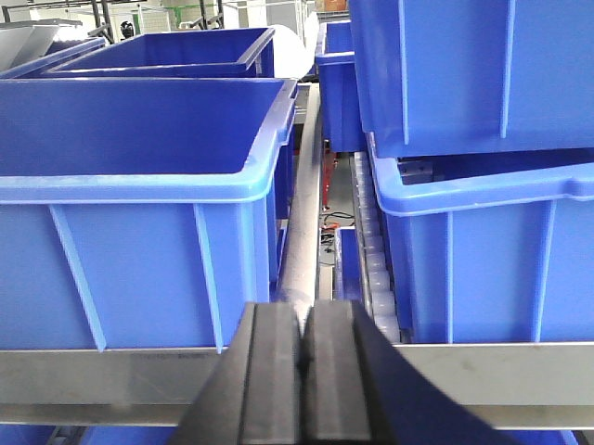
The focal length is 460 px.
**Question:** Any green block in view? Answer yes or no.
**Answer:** no

**Question:** From this vantage point, how far off is point (460, 41)? Round it. Don't use digits.
**Answer:** thirty-two centimetres

**Question:** Of the two, the metal rail near (303, 233) and point (20, 405), which is closest to the camera?
**Answer:** point (20, 405)

